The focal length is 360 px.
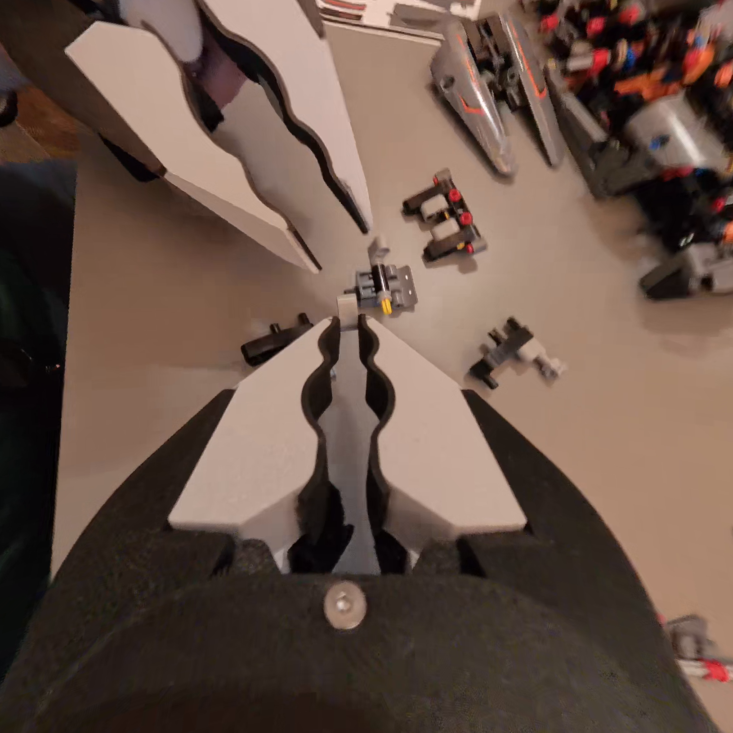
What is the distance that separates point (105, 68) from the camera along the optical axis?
0.106 metres

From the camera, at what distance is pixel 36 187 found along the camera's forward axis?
0.938 ft

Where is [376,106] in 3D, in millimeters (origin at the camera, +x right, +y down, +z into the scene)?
(6, -175, 238)

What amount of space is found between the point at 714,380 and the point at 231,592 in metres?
0.255

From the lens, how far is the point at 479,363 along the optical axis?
0.600 feet

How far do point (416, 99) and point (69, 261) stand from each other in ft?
0.930

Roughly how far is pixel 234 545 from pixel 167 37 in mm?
171

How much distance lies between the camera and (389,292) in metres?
0.197

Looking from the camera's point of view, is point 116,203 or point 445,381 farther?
point 116,203

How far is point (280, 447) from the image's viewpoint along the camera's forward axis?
0.254ft

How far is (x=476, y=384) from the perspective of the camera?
196 millimetres

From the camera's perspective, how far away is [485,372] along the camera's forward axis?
18.3cm

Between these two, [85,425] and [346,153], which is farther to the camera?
[85,425]

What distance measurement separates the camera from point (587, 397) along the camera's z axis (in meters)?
0.198

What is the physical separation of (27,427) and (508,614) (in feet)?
0.767

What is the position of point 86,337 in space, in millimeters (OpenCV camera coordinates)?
(-155, -16, 191)

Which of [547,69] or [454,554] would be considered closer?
[454,554]

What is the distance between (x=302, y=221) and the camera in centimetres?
21.5

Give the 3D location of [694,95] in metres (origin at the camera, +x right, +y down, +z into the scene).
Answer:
(0.186, -0.155, 0.211)

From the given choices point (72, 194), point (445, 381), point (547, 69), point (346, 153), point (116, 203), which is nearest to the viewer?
point (445, 381)

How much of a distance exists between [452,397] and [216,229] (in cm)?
18.6

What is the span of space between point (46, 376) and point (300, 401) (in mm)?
191

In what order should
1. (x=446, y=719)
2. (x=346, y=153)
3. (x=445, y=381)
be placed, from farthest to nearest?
(x=346, y=153) → (x=445, y=381) → (x=446, y=719)
